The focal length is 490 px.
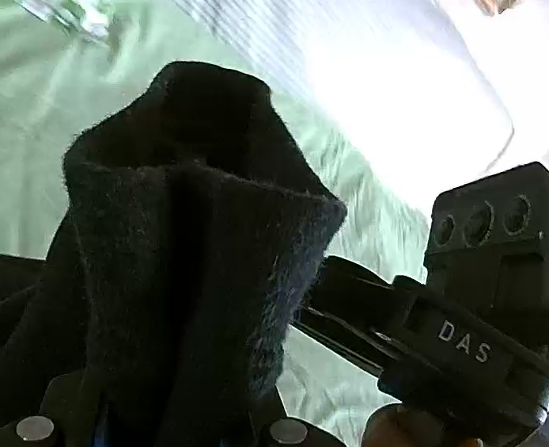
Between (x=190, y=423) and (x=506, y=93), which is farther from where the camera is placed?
(x=506, y=93)

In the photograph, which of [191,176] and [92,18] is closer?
[191,176]

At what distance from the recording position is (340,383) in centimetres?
45.7

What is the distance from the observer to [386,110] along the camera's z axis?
2.678ft

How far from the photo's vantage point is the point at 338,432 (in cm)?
40.6

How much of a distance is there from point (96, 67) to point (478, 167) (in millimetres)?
849

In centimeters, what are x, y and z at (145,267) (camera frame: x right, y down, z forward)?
(-2.2, 0.8, 8.0)

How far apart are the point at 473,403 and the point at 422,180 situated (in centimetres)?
86.4

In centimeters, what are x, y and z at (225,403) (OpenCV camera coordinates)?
(-0.8, 3.5, 8.9)

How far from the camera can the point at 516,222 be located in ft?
0.617

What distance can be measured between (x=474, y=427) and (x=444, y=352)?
0.040 m

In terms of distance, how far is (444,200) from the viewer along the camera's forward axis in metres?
0.247

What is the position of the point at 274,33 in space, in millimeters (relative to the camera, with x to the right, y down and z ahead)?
(9, -267, 653)

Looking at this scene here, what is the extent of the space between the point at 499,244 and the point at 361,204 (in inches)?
22.17

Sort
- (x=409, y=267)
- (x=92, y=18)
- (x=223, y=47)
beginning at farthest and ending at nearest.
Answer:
(x=409, y=267) > (x=223, y=47) > (x=92, y=18)

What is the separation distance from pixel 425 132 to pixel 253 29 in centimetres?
41.5

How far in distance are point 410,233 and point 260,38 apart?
422mm

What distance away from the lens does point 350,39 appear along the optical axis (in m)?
0.703

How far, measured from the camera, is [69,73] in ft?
1.410

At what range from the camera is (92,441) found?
75 millimetres

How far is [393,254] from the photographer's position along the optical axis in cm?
74.7

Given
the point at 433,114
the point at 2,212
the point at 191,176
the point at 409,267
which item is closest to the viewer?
the point at 191,176
